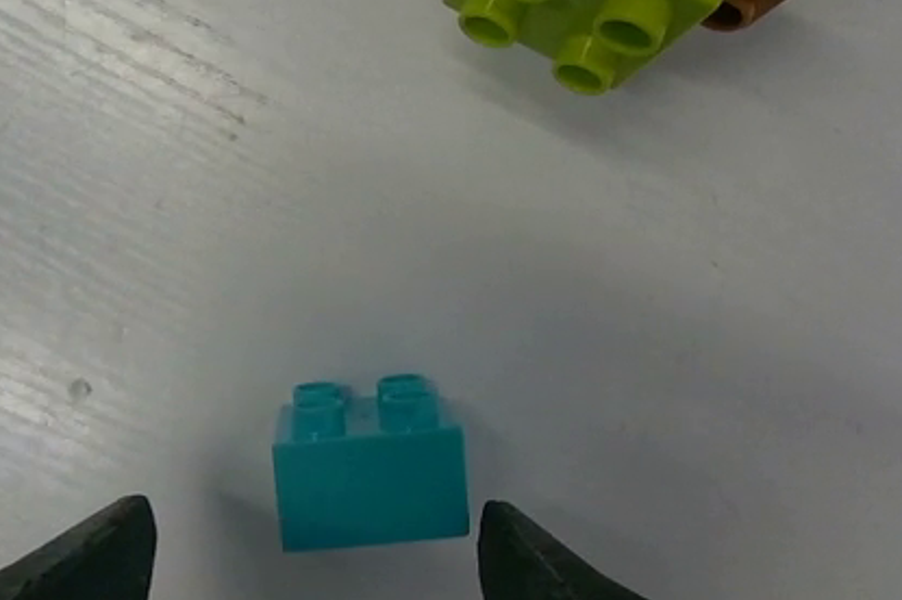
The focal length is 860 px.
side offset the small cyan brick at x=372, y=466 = Right 1.0 centimeters.
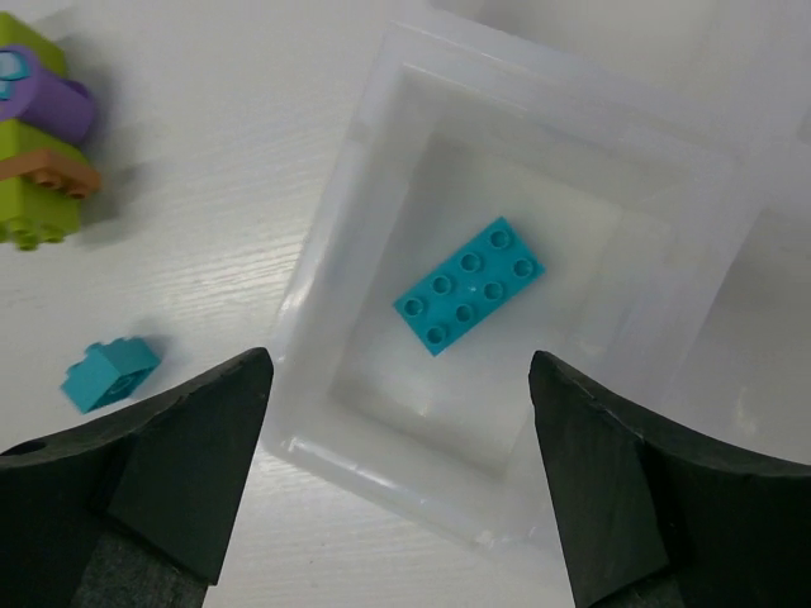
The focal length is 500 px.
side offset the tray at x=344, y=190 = Left 2.0 centimeters.
